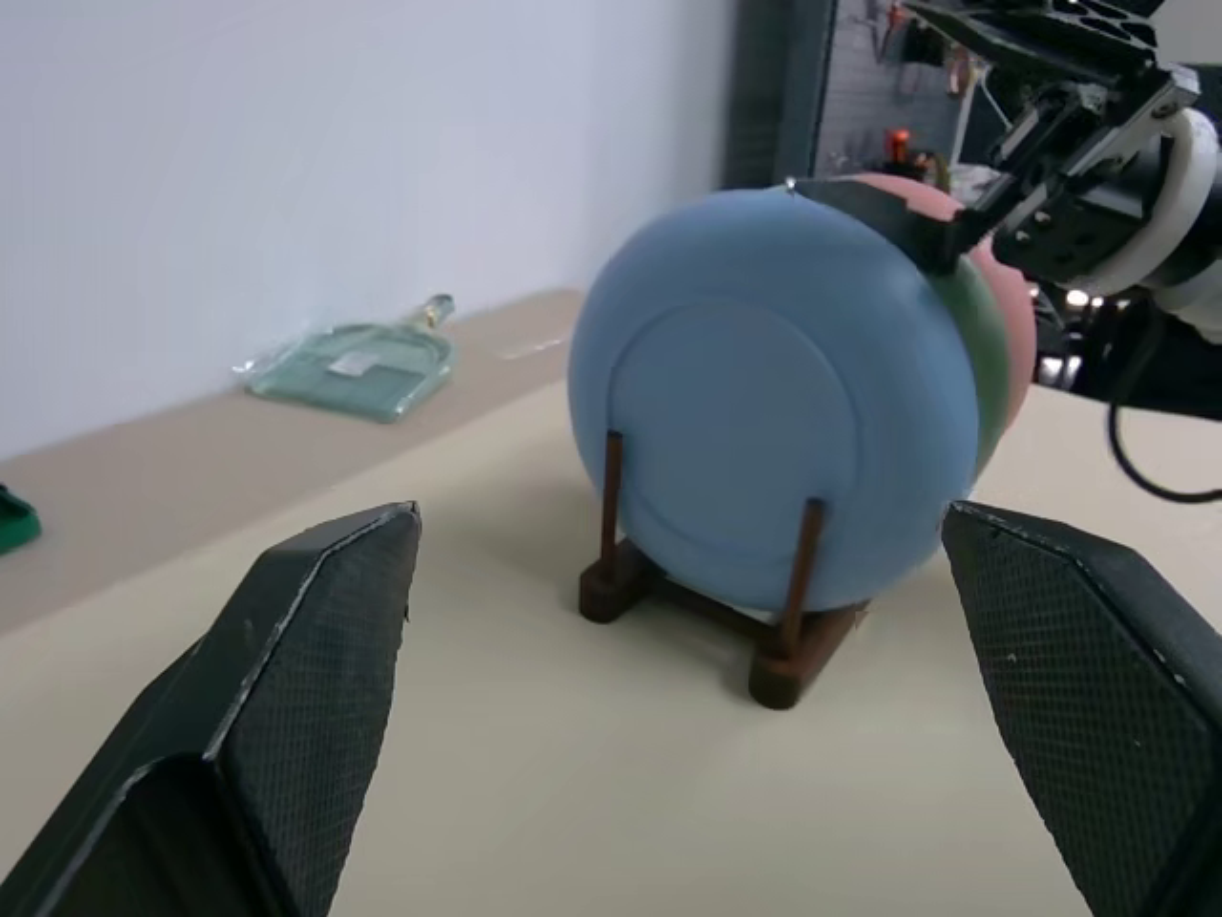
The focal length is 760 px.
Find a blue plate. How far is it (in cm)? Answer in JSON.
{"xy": [774, 362], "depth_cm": 28.9}
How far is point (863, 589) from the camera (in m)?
0.320
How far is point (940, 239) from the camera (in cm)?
28.8
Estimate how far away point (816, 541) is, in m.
0.304
